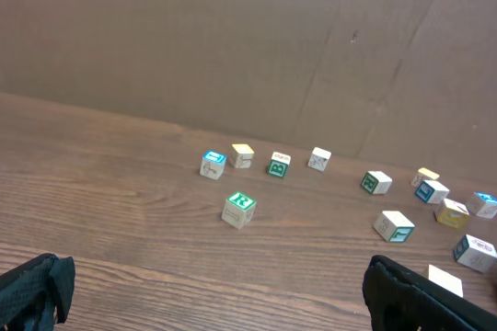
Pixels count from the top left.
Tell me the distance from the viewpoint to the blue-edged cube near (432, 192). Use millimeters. The blue-edged cube near (432, 192) is at a depth of 496 millimeters.
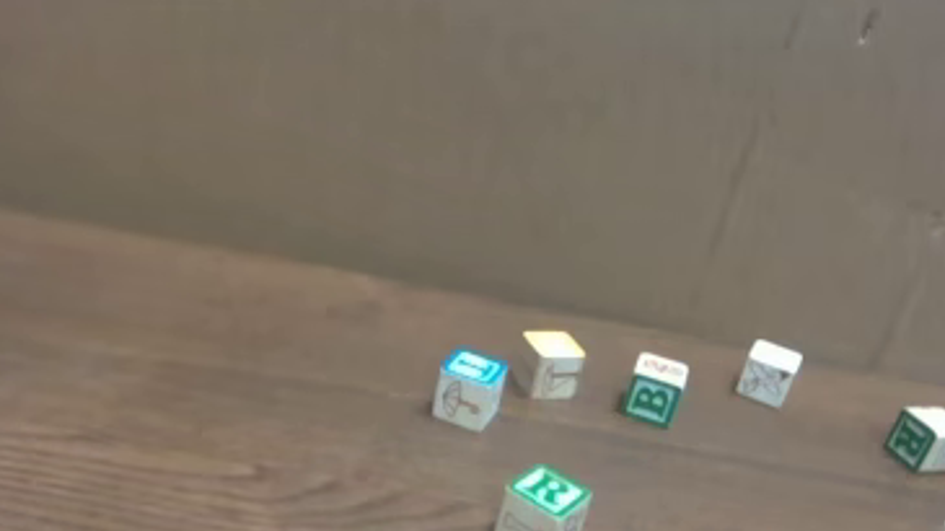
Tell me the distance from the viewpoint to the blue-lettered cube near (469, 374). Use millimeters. The blue-lettered cube near (469, 374) is at a depth of 450 millimeters.
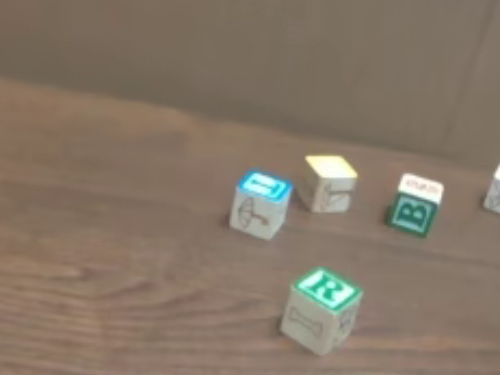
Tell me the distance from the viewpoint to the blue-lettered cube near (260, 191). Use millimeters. The blue-lettered cube near (260, 191) is at a depth of 450 millimeters.
